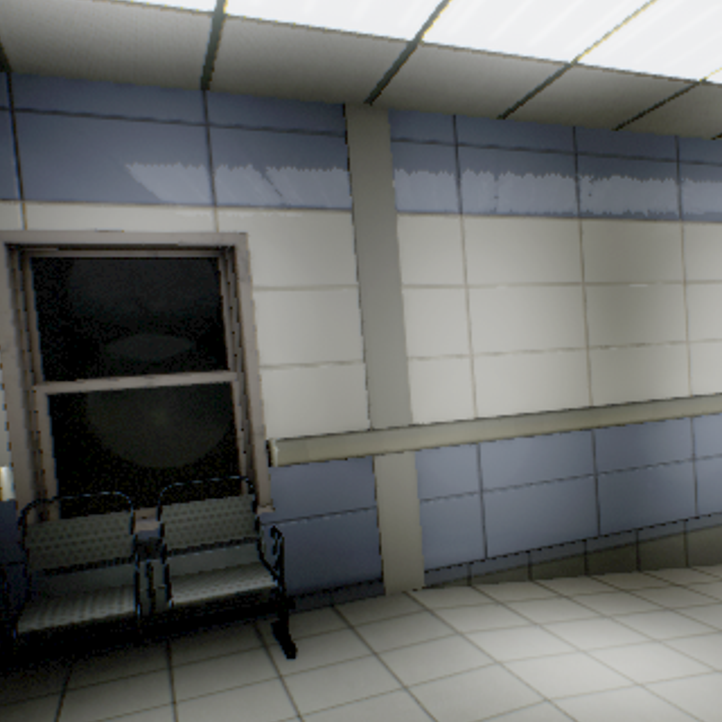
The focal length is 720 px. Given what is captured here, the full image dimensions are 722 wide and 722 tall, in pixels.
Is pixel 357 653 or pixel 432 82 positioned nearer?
pixel 357 653

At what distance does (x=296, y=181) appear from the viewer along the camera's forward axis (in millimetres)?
4900

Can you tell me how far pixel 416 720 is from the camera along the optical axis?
9.96ft

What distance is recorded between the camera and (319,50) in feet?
13.7

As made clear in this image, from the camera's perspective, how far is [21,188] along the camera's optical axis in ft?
14.8

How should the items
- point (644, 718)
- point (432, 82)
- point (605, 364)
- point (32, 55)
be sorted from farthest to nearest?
point (605, 364), point (432, 82), point (32, 55), point (644, 718)

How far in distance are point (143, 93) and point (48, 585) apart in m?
2.87

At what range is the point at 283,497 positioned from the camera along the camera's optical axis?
478cm

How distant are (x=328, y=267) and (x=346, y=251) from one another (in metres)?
0.17

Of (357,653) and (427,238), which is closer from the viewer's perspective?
(357,653)

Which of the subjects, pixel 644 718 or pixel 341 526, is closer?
pixel 644 718

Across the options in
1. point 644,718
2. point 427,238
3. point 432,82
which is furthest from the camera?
point 427,238

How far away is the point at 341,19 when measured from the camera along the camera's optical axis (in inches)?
151

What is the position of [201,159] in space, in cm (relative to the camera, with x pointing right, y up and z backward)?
(-91, 121, -476)

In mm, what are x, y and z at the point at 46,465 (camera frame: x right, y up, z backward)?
(-1759, -627, -4550)

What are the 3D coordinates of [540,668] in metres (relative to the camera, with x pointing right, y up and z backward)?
(0.90, -1.54, -3.41)

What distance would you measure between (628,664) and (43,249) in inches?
158

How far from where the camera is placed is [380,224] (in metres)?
5.00

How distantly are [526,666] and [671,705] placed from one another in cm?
75

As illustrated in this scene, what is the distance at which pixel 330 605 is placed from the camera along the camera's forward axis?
4.81 m

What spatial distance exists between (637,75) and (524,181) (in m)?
1.11

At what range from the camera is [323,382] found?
489cm

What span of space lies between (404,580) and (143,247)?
8.88 ft
